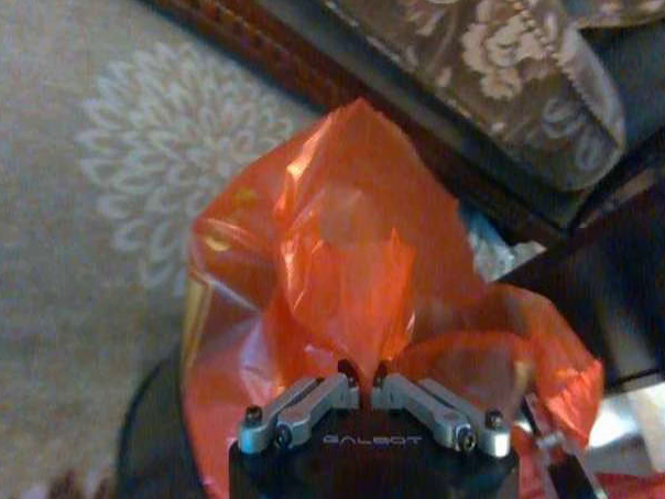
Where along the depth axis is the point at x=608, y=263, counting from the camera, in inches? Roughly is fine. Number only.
21
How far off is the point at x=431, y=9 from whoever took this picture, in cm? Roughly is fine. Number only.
59
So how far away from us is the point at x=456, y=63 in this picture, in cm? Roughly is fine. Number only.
66
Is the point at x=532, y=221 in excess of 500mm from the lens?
Yep.
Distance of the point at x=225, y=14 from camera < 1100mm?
Yep.
